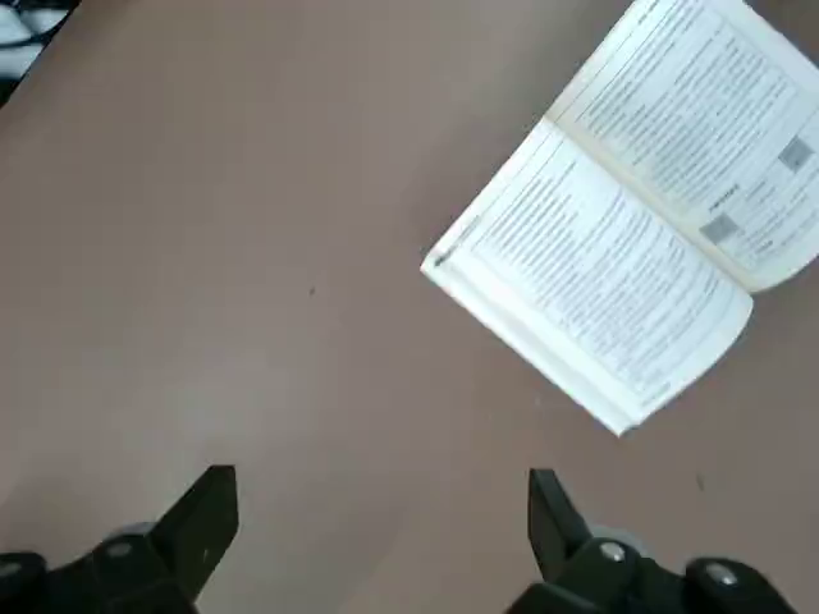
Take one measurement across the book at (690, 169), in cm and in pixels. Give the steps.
True size ≈ 33.7 cm
Edge pixels: (530, 363), (793, 46)
Size in pixels = √((793 - 530)² + (363 - 46)²) = 412 px
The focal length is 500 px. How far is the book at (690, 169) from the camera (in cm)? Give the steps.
Depth = focal length × true size / size in pixels = 500 × 33.7 / 412 = 40.9 cm
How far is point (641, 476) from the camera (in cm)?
45.7
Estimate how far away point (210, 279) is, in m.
0.434
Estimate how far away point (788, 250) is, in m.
0.405
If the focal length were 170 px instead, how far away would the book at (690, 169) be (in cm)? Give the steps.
Depth = focal length × true size / size in pixels = 170 × 33.7 / 412 = 13.9 cm
